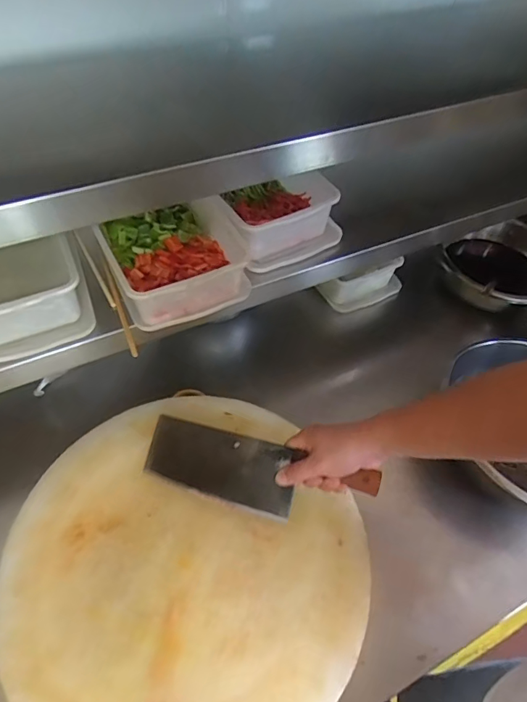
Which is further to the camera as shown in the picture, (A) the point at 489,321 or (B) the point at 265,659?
(A) the point at 489,321

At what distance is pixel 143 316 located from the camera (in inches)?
23.93

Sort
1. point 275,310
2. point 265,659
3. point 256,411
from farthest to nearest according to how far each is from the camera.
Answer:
point 275,310, point 256,411, point 265,659

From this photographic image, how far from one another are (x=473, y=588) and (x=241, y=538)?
13.62 inches

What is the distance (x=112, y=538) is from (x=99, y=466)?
0.105 meters

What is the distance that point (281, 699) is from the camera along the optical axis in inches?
20.12

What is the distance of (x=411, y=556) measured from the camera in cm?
69.8

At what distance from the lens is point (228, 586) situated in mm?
583

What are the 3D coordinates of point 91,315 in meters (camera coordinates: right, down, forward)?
(-0.234, -0.048, 0.624)

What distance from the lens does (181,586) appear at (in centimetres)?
57.6

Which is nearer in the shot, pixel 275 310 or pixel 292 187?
pixel 292 187

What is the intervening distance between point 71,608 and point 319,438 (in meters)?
0.360

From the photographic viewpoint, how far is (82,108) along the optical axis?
0.704 metres

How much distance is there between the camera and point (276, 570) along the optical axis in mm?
595

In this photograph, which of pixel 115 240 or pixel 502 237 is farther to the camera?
pixel 502 237

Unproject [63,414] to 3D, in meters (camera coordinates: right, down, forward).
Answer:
(-0.360, 0.115, 0.827)

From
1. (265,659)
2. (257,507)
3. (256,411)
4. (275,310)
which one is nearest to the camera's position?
(265,659)

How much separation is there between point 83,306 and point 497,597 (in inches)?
27.85

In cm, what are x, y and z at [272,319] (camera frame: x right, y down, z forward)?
(1.9, -6.6, 97.3)

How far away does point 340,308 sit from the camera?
0.966 metres

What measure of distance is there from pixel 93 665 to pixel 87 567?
0.106 meters

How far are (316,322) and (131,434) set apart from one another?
0.474 m

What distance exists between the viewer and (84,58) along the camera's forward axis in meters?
0.649
